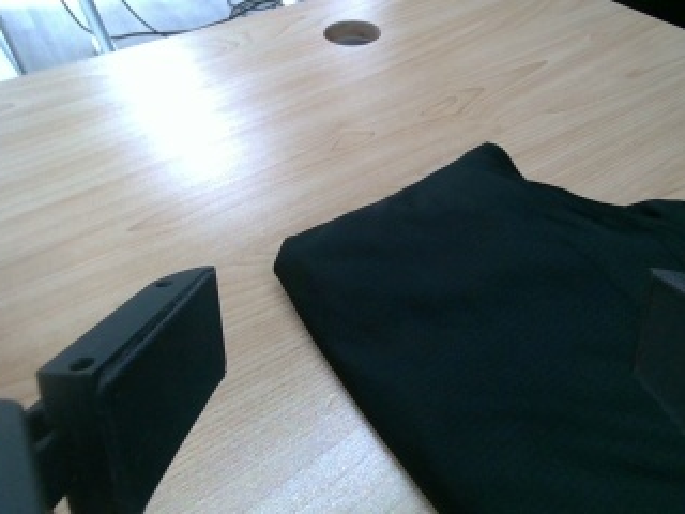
How do the spot at x=499, y=303 and the spot at x=540, y=37 compare, which is closer to the camera?
The spot at x=499, y=303.
Distance of the spot at x=379, y=251 from the lens? In mm, please.
~214 mm.
Looking at this photo, what's the depth of the spot at x=512, y=350? In mm, please.
~176 mm.
The spot at x=399, y=170 is how far from the camera? In mm, please.
~281 mm.
I need to know: is the spot at x=448, y=440 over 210 mm from the camera? (yes/no)
No.
